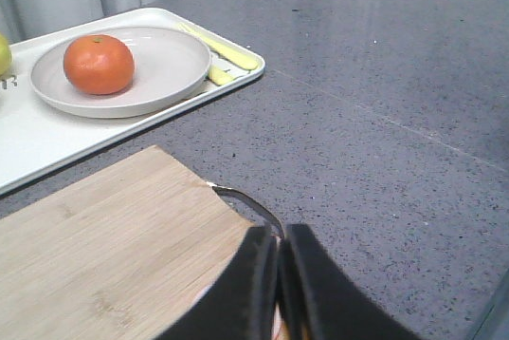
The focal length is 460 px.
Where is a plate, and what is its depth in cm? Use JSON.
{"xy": [172, 59], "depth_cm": 59.8}
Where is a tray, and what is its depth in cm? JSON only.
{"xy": [27, 139], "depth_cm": 45.7}
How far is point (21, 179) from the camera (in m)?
0.396
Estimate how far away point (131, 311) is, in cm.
29.5
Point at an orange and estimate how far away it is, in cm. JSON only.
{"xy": [99, 61], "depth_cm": 48.2}
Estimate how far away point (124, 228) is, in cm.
34.9
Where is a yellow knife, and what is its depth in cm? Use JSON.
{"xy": [229, 53], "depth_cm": 59.6}
